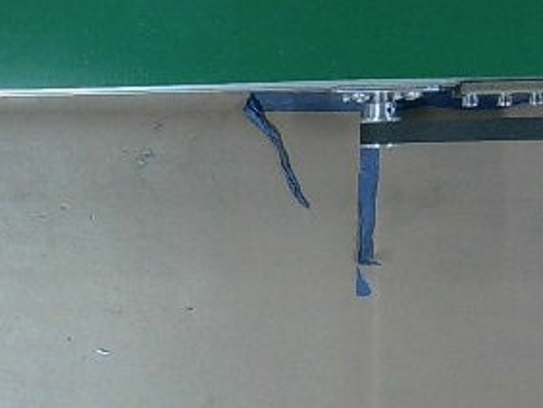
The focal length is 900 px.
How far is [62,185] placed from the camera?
475mm

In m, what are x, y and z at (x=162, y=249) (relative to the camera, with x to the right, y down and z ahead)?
(-0.058, 0.024, 0.475)

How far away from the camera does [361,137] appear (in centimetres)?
42.7

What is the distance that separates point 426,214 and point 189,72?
0.494ft

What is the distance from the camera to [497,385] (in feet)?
1.547

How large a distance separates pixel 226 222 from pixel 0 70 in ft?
0.458

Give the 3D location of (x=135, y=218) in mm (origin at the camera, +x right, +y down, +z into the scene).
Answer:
(-72, 8, 475)

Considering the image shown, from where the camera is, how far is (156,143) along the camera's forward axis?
0.472 m

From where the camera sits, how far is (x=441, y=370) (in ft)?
1.550

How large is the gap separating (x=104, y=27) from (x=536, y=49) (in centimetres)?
19.0

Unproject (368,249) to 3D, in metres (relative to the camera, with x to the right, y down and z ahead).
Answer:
(0.051, 0.024, 0.471)

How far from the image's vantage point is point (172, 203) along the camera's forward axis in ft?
1.554

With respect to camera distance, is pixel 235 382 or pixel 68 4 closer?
pixel 68 4

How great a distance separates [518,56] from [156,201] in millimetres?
196

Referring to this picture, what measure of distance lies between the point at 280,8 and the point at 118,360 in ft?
0.681

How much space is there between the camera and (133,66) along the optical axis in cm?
40.1

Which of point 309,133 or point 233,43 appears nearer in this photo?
point 233,43

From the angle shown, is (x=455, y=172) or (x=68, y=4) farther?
(x=455, y=172)

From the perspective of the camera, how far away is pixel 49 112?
1.555 feet

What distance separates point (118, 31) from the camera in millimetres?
401

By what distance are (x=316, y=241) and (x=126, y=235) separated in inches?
3.99
